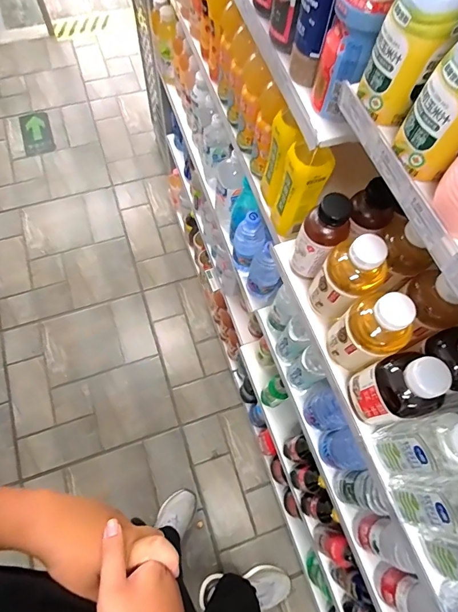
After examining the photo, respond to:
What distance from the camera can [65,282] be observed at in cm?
167.9

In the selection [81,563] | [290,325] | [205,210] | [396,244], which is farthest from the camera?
[205,210]

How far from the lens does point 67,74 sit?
2.164 metres

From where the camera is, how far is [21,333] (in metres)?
1.580

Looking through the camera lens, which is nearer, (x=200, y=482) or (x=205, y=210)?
(x=205, y=210)

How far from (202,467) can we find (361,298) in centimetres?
116.6

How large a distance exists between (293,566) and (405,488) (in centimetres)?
113.6

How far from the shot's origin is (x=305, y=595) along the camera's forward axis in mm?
1272

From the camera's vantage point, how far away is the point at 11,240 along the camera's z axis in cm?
176.1

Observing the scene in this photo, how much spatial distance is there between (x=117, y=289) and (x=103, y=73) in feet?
4.561

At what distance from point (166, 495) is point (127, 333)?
0.650 m

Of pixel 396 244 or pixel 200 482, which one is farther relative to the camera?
pixel 200 482

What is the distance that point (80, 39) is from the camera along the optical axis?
2278 mm

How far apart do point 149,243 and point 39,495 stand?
1425mm

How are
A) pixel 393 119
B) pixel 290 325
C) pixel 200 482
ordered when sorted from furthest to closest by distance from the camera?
pixel 200 482 > pixel 290 325 > pixel 393 119

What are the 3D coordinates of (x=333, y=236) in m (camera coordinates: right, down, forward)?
(0.135, -0.090, 0.487)

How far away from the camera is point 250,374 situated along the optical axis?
1110 mm

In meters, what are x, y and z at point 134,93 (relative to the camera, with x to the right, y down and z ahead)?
(-0.530, -1.191, 2.113)

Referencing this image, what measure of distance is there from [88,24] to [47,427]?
7.679ft

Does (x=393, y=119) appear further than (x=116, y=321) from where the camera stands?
No

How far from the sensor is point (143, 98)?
2.088 metres

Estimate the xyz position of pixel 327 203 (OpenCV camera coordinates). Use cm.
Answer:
(12.0, -12.4, 45.7)

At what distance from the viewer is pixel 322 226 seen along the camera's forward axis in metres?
0.488
